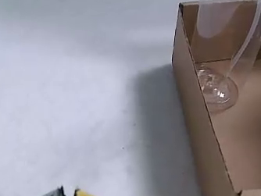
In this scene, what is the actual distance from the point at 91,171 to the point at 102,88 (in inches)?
3.09

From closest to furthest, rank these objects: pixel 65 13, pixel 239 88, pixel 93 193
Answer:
pixel 93 193 → pixel 239 88 → pixel 65 13

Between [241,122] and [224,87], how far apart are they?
2.9 centimetres

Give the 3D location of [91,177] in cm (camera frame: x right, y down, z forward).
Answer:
(-2.5, 5.2, 22.4)

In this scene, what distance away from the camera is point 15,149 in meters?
0.239

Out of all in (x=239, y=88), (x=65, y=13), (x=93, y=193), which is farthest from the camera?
(x=65, y=13)

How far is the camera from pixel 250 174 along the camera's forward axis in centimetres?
22.6

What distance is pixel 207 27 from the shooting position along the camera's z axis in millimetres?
233

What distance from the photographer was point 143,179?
224mm

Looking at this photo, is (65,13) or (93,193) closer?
(93,193)

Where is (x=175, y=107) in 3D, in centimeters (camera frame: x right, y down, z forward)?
(3.3, 0.7, 26.9)

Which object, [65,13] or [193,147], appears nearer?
[193,147]

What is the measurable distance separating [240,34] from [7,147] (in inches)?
6.69

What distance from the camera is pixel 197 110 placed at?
22.0cm

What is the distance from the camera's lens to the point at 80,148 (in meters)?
0.241

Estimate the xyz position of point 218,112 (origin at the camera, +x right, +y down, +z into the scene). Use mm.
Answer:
(62, 10, 261)

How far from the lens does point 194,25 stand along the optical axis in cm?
26.3

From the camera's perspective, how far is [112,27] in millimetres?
340

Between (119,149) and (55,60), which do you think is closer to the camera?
(119,149)

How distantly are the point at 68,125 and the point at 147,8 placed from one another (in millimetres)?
164

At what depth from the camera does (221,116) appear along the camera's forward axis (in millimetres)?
259

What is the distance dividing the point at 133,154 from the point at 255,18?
0.110m

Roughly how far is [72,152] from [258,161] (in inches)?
4.77
